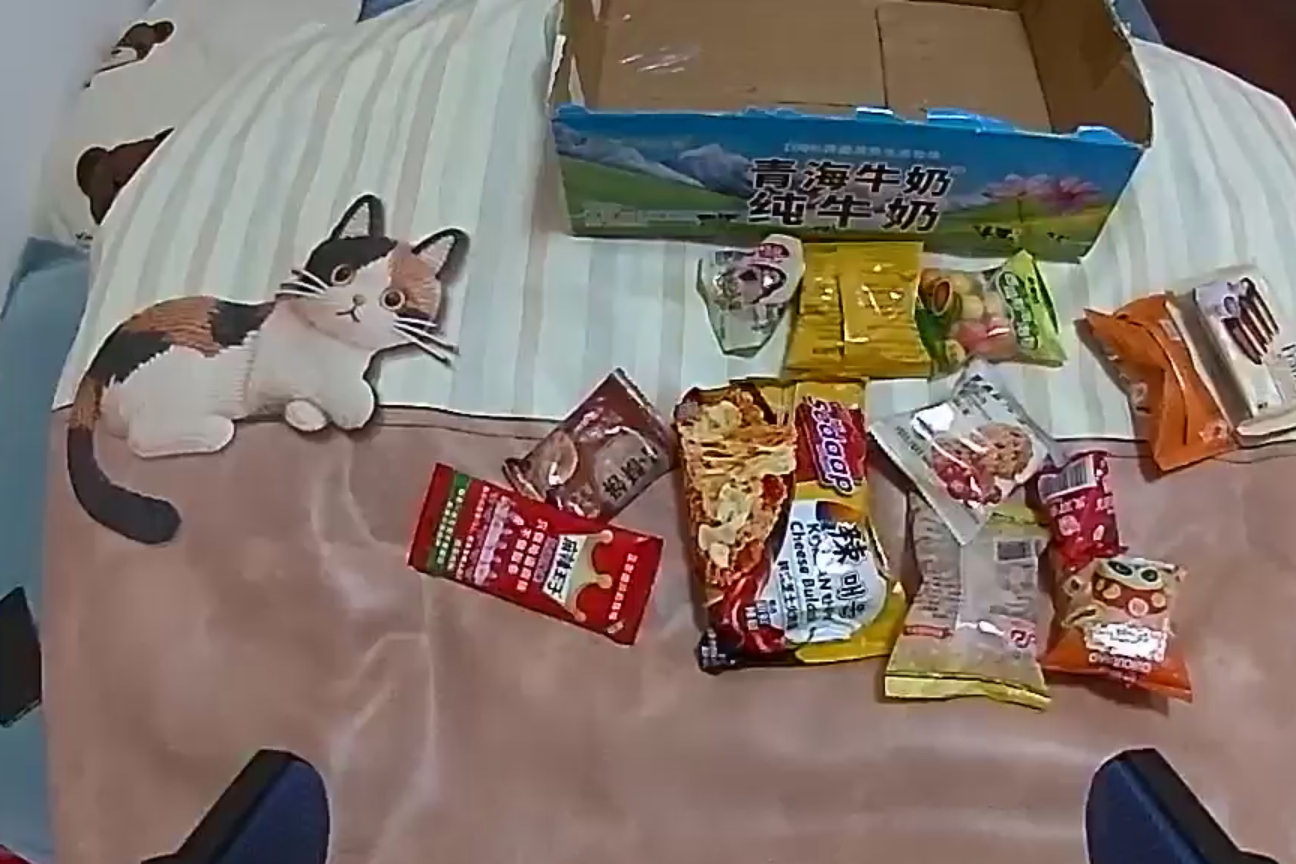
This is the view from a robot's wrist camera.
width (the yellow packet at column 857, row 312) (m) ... 0.077
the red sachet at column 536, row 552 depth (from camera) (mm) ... 536
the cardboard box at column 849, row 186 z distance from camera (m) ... 0.530
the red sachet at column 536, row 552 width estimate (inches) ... 2.4
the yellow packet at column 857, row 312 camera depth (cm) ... 55.5
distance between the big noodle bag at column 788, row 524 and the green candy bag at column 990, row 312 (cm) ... 19.8
